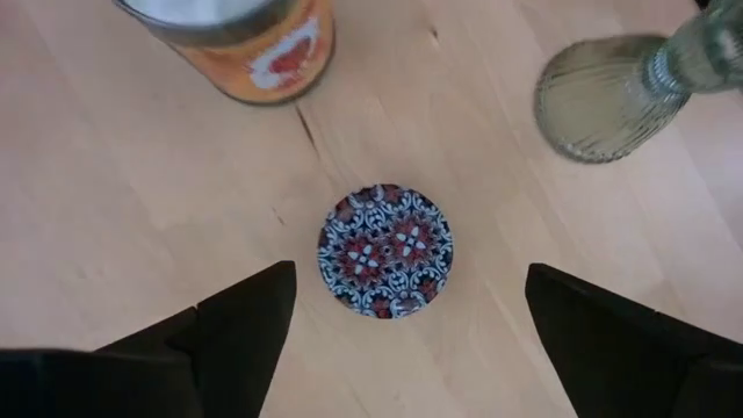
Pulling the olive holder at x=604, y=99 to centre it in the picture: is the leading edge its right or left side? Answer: left
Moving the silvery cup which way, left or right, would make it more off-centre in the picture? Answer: left
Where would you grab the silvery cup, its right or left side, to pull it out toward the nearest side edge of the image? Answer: left
